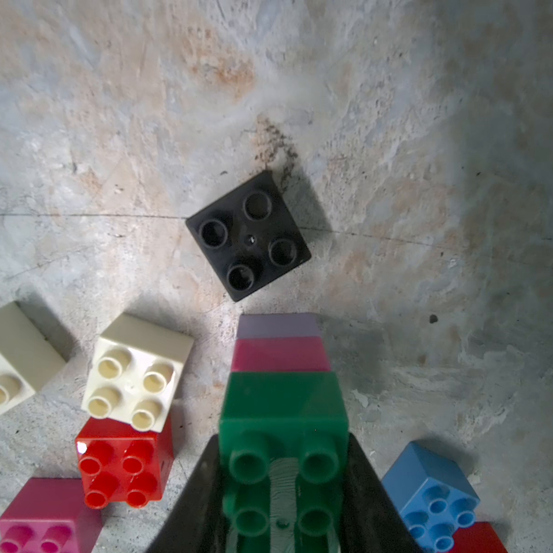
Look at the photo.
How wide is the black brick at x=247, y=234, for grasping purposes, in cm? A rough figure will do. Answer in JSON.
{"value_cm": 3}
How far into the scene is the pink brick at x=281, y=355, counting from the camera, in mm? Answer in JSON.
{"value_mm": 101}
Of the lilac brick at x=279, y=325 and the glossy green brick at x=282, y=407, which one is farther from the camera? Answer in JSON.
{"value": "lilac brick"}
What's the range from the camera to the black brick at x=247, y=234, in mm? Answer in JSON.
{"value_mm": 101}
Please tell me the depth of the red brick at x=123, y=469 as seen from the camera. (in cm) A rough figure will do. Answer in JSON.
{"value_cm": 12}
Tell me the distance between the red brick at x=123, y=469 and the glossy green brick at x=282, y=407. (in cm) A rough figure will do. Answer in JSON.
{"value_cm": 9}
